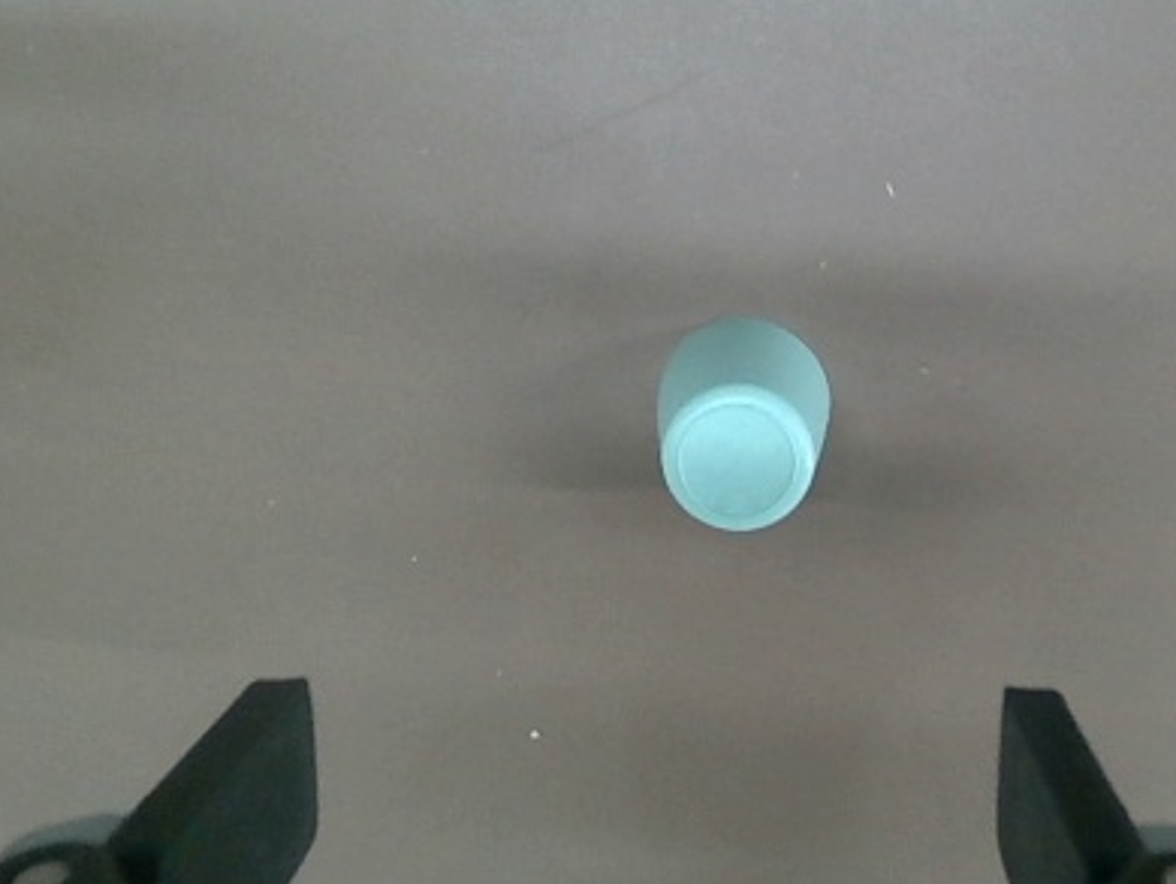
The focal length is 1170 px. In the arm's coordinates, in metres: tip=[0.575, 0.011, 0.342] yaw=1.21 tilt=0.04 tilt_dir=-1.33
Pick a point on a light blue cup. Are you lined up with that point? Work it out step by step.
Light blue cup: pixel (743, 390)
Spot straight below the gripper: (737, 323)
Error right in the image ≈ 0.004 m
Error up in the image ≈ -0.013 m
Image right, in the arm's axes = (cos(yaw), sin(yaw)) = (cos(1.21), sin(1.21)) = (0.353, 0.936)
Image up, in the arm's axes = (-sin(yaw), cos(yaw)) = (-0.936, 0.353)
Move = error right × image right + error up × image up = 0.004 × (0.353, 0.936) + (-0.013) × (-0.936, 0.353) = (0.014, -0.001) m
Target = tip + move = (0.575, 0.011) + (0.014, -0.001) = (0.589, 0.010) m
Length of the move = √(0.014² + (-0.001)²) = 0.014 m
Lined up (within 0.02 m)? 0.014 < 0.02, so yes
